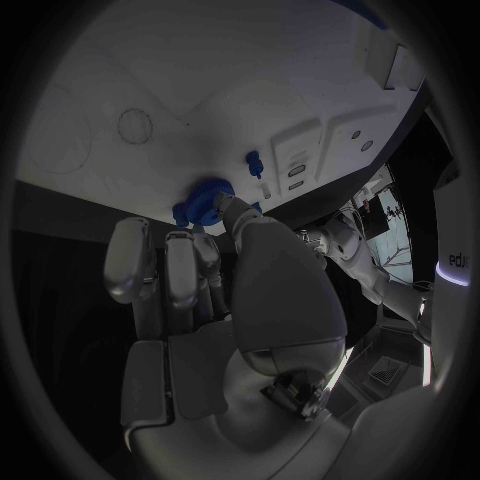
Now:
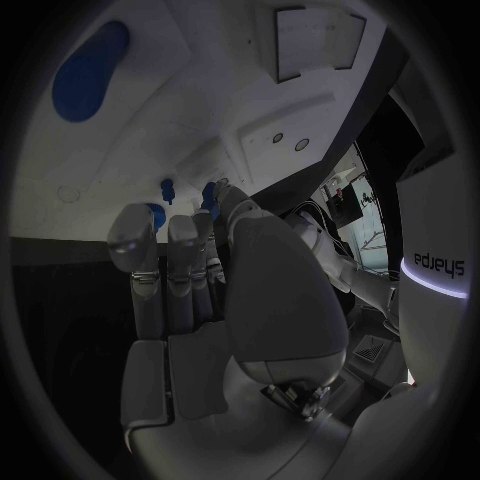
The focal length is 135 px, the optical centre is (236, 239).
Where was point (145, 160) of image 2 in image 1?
[251, 115]
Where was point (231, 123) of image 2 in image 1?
[331, 110]
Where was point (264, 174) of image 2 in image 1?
[329, 170]
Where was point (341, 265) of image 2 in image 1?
[375, 275]
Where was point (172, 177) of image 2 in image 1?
[262, 149]
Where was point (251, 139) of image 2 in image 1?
[340, 130]
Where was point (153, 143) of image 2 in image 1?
[269, 99]
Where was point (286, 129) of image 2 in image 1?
[363, 128]
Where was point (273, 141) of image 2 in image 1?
[352, 137]
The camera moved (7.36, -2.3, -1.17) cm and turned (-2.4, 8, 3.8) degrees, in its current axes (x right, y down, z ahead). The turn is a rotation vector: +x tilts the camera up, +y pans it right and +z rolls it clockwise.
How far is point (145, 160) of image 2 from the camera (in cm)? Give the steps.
In image 1: (251, 115)
Lens distortion: too large to triangulate
Depth: about 9.4 cm
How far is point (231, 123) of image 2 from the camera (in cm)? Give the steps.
In image 1: (331, 110)
Lens distortion: too large to triangulate
Depth: about 10.3 cm
